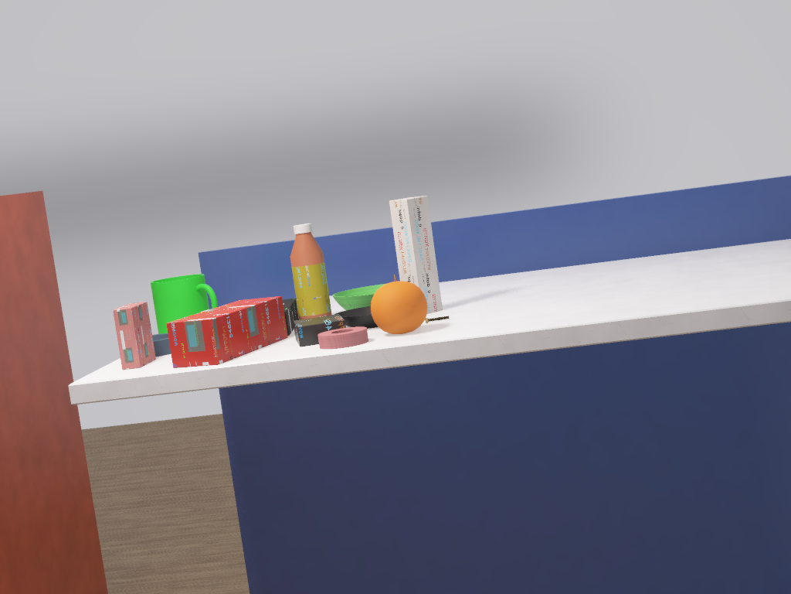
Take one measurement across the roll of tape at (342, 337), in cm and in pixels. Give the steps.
Actual size: about 6.7 cm
Opposite edges: (319, 341), (366, 334)
Size in pixels = sqrt((366 - 319)^2 + (341 - 334)^2) = 48 px
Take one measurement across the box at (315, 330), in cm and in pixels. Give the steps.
Actual size: about 7.3 cm
Opposite edges: (295, 334), (345, 326)
Size in pixels = sqrt((345 - 295)^2 + (334 - 326)^2) = 51 px
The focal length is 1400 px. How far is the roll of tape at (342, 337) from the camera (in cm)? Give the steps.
Depth = focal length * actual size / size in pixels = 1400 * 6.7 / 48 = 195.4 cm
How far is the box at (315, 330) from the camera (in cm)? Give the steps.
Depth = focal length * actual size / size in pixels = 1400 * 7.3 / 51 = 200.4 cm
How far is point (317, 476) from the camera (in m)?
2.763
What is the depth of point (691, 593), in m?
2.699
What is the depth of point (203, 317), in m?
1.978
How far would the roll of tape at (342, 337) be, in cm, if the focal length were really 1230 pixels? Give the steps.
Depth = focal length * actual size / size in pixels = 1230 * 6.7 / 48 = 171.7 cm
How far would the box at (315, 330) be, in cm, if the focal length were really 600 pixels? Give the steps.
Depth = focal length * actual size / size in pixels = 600 * 7.3 / 51 = 85.9 cm
